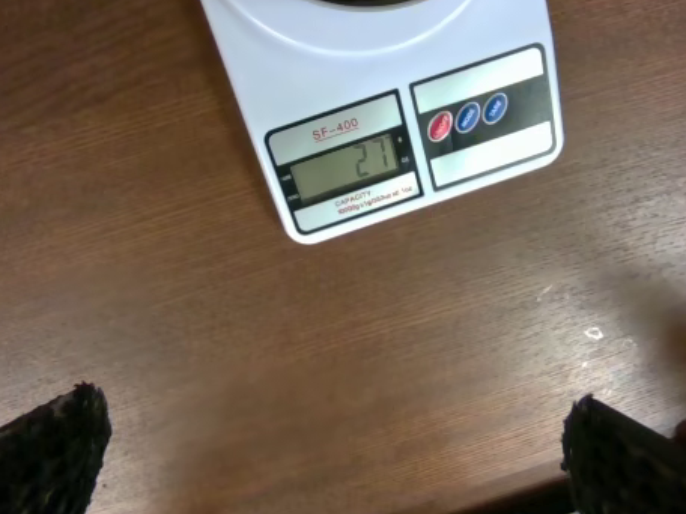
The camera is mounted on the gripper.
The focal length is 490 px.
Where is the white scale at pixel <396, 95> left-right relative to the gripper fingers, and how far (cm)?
Right: 2.5 centimeters
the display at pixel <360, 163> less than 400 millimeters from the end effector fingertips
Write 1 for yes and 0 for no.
1
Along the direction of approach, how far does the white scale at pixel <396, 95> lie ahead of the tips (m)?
0.172 meters
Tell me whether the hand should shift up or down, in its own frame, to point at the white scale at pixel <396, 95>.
Up
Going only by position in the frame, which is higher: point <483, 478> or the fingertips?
The fingertips
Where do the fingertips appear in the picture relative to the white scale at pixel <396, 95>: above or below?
Below
